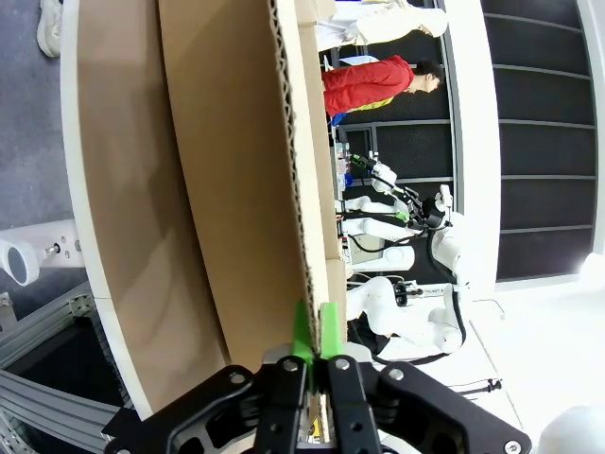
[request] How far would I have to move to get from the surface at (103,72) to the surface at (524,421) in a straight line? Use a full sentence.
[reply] The surface at (103,72) and the surface at (524,421) are 157.7 in apart.
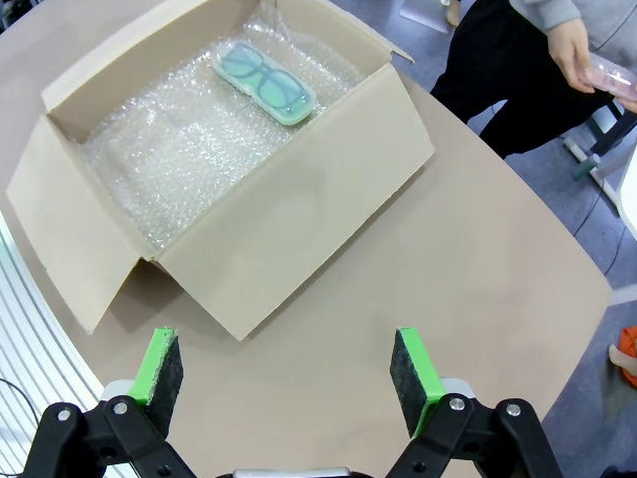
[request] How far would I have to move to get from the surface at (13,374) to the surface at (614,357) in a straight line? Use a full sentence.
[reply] The surface at (13,374) and the surface at (614,357) are 79.8 in apart.
